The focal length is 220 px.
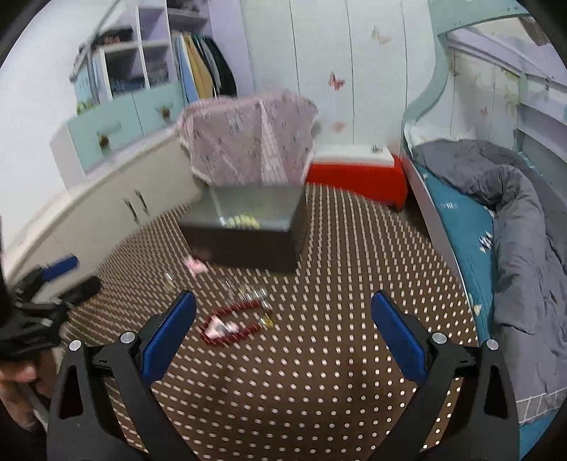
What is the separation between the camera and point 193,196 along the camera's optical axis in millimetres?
1143

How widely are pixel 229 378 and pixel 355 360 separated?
0.12 meters

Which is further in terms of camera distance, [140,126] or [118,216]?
[140,126]

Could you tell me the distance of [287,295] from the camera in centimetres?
23.0

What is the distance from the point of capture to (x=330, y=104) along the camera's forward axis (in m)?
1.37

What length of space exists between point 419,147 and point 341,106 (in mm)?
635

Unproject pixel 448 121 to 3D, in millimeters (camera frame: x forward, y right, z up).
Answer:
(1110, 1225, 812)

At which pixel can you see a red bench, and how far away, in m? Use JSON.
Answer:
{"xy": [358, 177], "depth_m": 1.323}

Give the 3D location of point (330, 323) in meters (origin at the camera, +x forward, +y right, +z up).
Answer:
(0.197, 0.046, -0.089)

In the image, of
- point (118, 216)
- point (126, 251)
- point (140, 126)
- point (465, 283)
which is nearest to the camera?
point (126, 251)

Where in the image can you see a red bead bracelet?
(230, 324)

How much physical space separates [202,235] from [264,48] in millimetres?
1627

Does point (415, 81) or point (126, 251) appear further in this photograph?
point (415, 81)

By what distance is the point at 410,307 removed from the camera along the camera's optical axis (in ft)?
0.63

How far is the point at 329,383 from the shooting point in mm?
150

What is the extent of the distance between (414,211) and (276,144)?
1.12m

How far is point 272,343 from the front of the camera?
0.19 meters

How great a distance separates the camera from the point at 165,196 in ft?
3.09

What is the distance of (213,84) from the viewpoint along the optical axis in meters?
1.14
